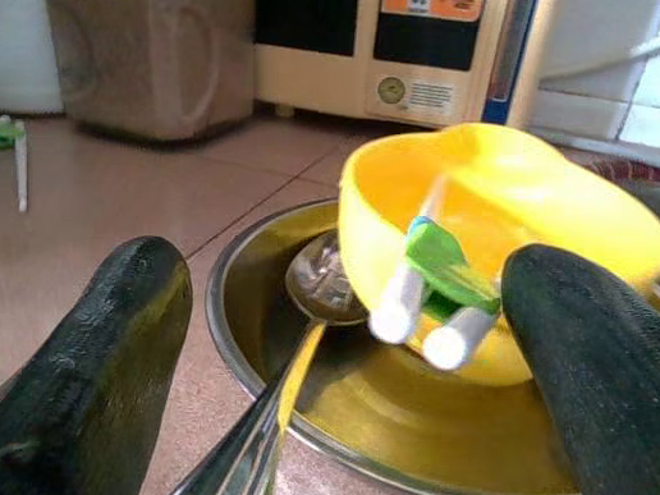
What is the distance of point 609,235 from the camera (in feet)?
0.646

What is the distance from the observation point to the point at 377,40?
38.1 cm

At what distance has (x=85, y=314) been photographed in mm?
73

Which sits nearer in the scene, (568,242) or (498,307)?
(498,307)

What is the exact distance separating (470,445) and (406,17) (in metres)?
0.309

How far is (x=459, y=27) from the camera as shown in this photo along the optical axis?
36.2 cm

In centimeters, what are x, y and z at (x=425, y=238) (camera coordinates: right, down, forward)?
(2.3, -0.2, 12.6)

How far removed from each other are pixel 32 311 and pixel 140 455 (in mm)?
152

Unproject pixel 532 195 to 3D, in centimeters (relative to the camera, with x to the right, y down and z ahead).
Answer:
(9.0, -2.3, 23.0)

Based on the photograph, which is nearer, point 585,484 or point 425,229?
point 585,484

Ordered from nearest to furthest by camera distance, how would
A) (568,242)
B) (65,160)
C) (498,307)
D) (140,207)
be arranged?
(498,307), (568,242), (140,207), (65,160)

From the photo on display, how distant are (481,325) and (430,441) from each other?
0.062 meters

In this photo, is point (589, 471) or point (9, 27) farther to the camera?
point (9, 27)

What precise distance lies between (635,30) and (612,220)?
0.368 meters

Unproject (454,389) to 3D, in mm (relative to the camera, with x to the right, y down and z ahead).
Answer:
(42, 48, 175)

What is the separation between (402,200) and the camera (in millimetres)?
220

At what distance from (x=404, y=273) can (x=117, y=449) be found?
0.070 meters

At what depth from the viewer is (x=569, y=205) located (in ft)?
0.712

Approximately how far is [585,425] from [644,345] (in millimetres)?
14

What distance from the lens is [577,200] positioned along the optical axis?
0.710ft

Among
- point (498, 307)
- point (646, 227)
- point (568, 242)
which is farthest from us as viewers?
point (568, 242)

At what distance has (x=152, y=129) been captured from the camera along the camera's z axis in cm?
35.1

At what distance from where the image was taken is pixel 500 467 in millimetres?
147
